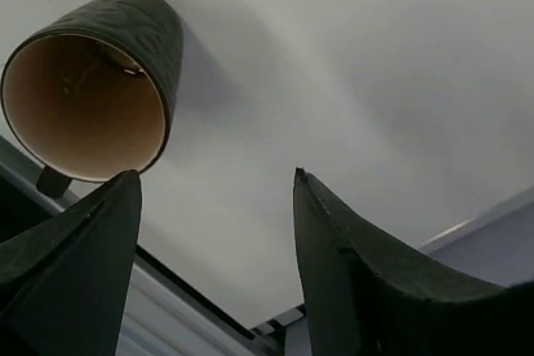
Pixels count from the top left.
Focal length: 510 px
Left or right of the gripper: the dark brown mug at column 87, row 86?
It's left for the dark brown mug at column 87, row 86.
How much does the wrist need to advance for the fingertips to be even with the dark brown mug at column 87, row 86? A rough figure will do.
9 centimetres ahead.
